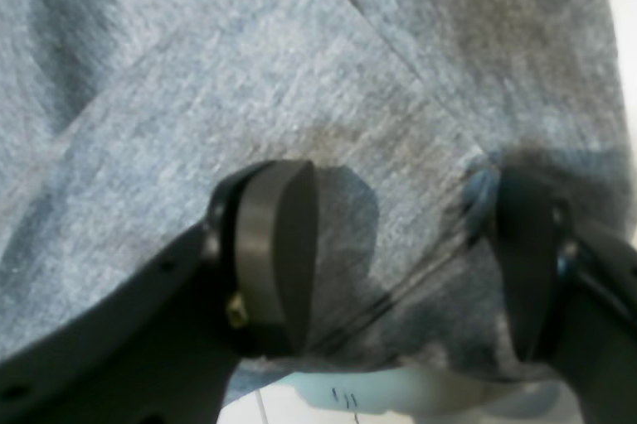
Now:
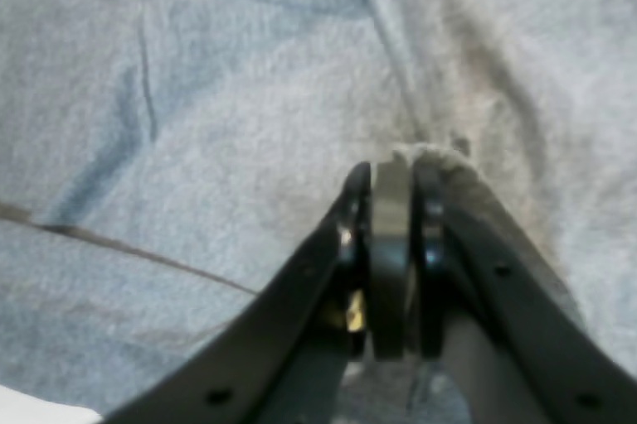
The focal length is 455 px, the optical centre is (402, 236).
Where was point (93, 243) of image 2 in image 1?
out of view
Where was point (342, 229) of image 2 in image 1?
on the gripper
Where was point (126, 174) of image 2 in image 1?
out of view
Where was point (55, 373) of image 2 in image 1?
out of view
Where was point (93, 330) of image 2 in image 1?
out of view
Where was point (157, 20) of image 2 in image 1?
out of view
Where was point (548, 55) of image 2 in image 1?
out of view
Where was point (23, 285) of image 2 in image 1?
out of view
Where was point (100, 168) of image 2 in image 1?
out of view
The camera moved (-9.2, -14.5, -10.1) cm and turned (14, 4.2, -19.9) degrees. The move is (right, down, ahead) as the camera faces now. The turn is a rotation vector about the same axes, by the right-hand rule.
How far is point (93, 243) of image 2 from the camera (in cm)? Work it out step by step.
Same point in image 1: out of view, so can't triangulate
Depth by eye ≈ 27.6 cm
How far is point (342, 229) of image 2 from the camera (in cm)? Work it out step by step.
Same point in image 1: it moves with the camera, so can't triangulate
Depth by eye ≈ 9.3 cm
